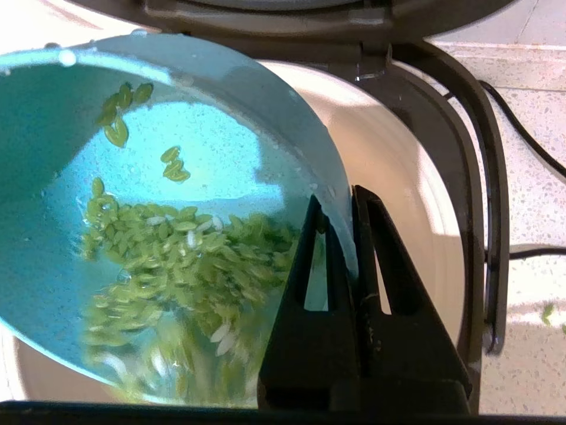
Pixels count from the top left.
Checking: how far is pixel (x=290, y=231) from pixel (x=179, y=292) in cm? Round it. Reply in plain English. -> roughly 6 cm
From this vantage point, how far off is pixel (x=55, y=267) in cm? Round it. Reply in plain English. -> Around 17 cm.
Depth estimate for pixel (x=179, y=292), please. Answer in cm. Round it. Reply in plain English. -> I'd say 17 cm.
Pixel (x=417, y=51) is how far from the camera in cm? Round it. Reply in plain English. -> Looks like 23 cm.
